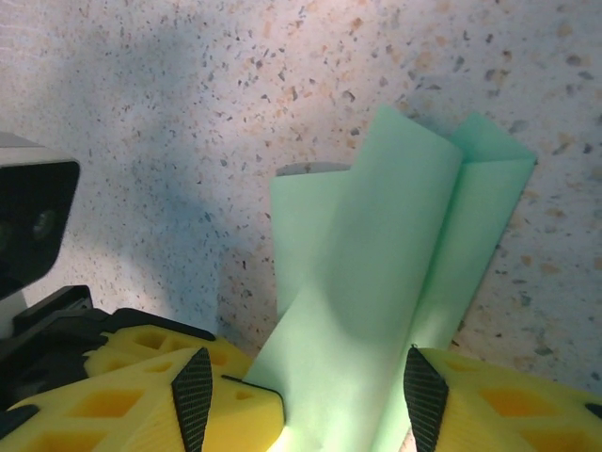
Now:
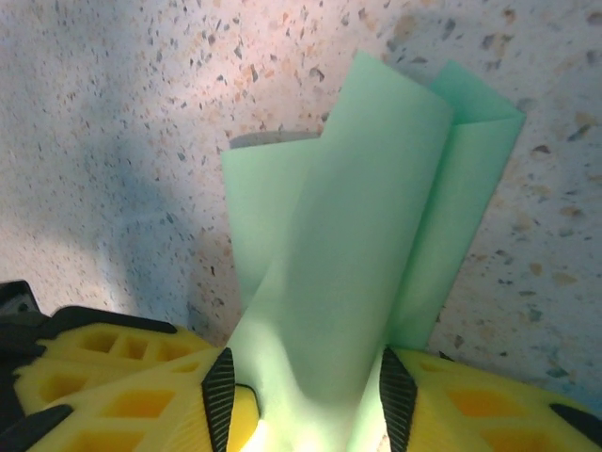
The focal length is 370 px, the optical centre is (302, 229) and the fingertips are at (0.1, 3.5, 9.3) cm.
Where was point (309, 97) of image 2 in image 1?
[341, 114]
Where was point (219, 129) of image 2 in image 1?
[260, 140]
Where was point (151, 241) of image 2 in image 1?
[188, 238]
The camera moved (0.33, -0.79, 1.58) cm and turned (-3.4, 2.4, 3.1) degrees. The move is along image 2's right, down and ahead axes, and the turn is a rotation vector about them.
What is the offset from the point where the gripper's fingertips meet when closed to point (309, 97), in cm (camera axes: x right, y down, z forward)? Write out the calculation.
Match in image 1: (341, 114)
Lens distortion: small
Corrected for the turn = (341, 114) rotated by (3.4, -2.4, -3.1) degrees = (319, 88)
Parallax in x = 319 - 309 = 10 px
Pixels from centre = 319 - 302 = 17 px
Depth = (focal length · move right - pixels from centre · move ahead) / parallax = (370 · 0.33 - 17 · 1.58) / 10 = (122.1 - 26.86) / 10 = 95.24 / 10 = 9.5 cm
Right of the camera = (x - centre x) · depth / focal length = (309 - 302) · 9.5 / 370 = 0.2 cm
Down from the camera = (y - centre y) · depth / focal length = (97 - 229) · 9.5 / 370 = -3.4 cm
From the fingertips = (right, down, depth) - fingertips = (0.2, -3.4, 9.5) - (0.1, 3.5, 9.3) = (0.1, -6.9, 0.2) cm
Would closing now pinch that exact spot? no
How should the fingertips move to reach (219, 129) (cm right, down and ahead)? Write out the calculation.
Match in image 1: (260, 140)
Lens distortion: small
Corrected for the turn = (260, 140) rotated by (3.4, -2.4, -3.1) degrees = (238, 119)
Parallax in x = 238 - 219 = 19 px
Pixels from centre = 238 - 302 = -64 px
Depth = (focal length · move right - pixels from centre · move ahead) / parallax = (370 · 0.33 - (-64) · 1.58) / 19 = (122.1 - (-101.12)) / 19 = 223.22 / 19 = 11.7 cm
Right of the camera = (x - centre x) · depth / focal length = (219 - 302) · 11.7 / 370 = -2.6 cm
Down from the camera = (y - centre y) · depth / focal length = (129 - 229) · 11.7 / 370 = -3.2 cm
From the fingertips = (right, down, depth) - fingertips = (-2.6, -3.2, 11.7) - (0.1, 3.5, 9.3) = (-2.7, -6.7, 2.4) cm
Would closing now pinch that exact spot? no
